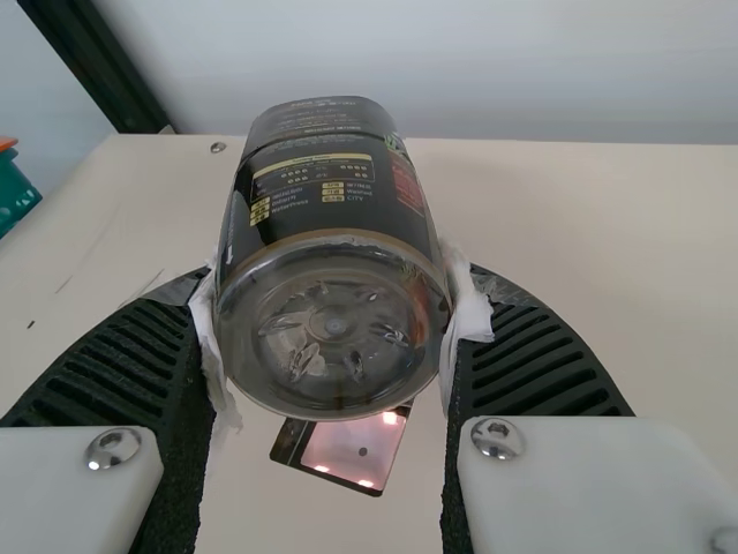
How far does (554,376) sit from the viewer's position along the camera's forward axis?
0.080 metres

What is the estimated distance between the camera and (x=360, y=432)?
0.222m

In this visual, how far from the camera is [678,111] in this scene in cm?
30.5

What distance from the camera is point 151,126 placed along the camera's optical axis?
0.483 m

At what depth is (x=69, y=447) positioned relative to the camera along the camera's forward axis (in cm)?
6.2

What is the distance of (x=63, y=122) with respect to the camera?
1.956 ft

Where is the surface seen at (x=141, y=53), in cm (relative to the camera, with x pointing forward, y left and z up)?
(44.6, 22.8, 22.2)

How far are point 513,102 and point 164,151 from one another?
0.320m

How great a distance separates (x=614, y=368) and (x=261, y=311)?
0.595 ft

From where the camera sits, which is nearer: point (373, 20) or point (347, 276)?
point (347, 276)

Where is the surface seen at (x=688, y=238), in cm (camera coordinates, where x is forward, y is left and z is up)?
(24.2, -17.2, 2.0)

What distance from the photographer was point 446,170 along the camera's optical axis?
1.055 ft

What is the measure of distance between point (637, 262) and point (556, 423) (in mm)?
213

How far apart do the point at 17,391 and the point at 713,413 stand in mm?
388

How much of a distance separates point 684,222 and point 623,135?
4.39 inches

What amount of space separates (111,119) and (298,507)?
45.4 centimetres

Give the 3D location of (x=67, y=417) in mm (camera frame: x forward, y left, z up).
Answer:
(73, 49, -23)

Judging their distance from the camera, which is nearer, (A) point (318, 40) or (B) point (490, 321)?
(B) point (490, 321)

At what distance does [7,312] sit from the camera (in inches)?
13.51

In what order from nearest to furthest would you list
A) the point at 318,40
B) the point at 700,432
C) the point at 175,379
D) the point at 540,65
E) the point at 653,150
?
the point at 175,379, the point at 700,432, the point at 653,150, the point at 540,65, the point at 318,40

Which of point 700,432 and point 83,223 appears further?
point 83,223

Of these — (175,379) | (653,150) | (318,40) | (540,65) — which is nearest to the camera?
(175,379)

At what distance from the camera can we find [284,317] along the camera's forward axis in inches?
3.98
